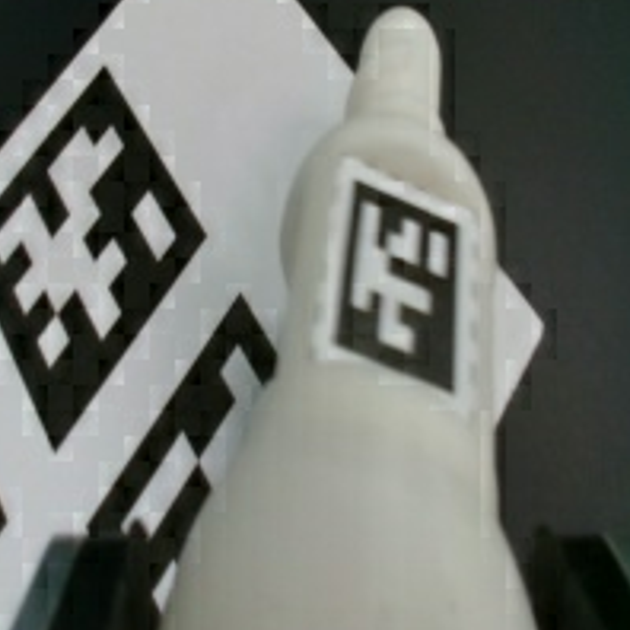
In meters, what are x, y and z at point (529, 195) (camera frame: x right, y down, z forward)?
(0.058, -0.018, 0.138)

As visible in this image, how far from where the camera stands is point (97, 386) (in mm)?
127

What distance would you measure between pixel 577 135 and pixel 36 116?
0.157 metres

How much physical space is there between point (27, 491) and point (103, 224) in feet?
0.143

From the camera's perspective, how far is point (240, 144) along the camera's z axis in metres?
0.145

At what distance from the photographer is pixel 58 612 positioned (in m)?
0.070

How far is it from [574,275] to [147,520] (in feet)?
0.369

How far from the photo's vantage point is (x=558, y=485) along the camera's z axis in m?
0.119

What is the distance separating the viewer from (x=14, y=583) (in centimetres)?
11.6

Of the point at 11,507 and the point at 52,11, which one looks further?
the point at 52,11

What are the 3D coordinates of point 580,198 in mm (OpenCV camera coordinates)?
(72, -18, 137)

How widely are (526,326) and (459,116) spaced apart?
1.56 inches

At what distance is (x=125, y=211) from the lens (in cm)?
14.0

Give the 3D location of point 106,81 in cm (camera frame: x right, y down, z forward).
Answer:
(-6.3, -4.0, 15.2)

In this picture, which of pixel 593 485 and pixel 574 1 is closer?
pixel 593 485

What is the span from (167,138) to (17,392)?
5.5 centimetres

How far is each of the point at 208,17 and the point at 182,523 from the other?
3.50 inches

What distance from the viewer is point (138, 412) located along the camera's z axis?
0.412 feet

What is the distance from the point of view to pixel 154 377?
0.128 metres

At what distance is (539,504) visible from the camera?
11.8cm

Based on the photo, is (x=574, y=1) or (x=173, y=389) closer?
(x=173, y=389)
